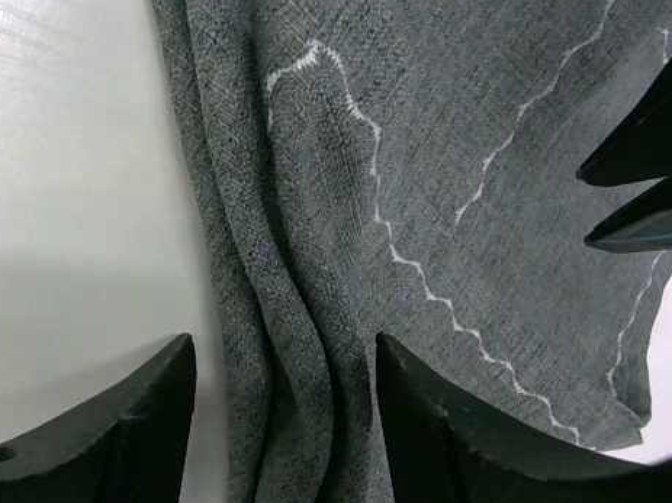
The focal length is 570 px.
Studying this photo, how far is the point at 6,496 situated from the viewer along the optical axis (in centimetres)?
4.7

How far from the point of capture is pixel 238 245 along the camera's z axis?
0.442ft

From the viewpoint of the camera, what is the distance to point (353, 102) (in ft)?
0.407

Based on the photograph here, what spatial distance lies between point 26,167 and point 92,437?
6.6 centimetres

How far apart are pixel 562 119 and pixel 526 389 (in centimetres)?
10.4

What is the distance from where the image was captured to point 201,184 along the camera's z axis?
139 millimetres

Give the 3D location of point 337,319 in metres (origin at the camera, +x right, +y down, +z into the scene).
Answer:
(0.000, 0.017, 0.141)

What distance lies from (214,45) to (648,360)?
1.055 feet

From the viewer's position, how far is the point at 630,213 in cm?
15.9

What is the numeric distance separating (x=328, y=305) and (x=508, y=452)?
7.0 cm

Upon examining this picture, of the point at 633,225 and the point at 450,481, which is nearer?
the point at 450,481

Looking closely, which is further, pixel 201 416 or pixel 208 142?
pixel 201 416

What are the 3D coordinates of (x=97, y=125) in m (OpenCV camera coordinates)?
(-0.054, -0.029, 0.125)

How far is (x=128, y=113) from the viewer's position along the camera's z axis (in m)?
0.129

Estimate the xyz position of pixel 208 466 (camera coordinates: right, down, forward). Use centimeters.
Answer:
(-3.7, 6.2, 15.9)

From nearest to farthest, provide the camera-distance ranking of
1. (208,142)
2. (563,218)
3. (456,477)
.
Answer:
(456,477) → (208,142) → (563,218)

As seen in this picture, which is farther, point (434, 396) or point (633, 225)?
point (633, 225)

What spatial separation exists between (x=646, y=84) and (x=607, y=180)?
0.113m

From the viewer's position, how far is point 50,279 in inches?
4.85

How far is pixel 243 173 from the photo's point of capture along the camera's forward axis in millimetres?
128

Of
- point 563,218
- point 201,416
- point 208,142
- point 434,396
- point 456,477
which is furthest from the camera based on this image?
point 563,218

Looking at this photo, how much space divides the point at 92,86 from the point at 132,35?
1.5 cm

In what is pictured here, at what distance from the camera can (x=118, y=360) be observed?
137mm
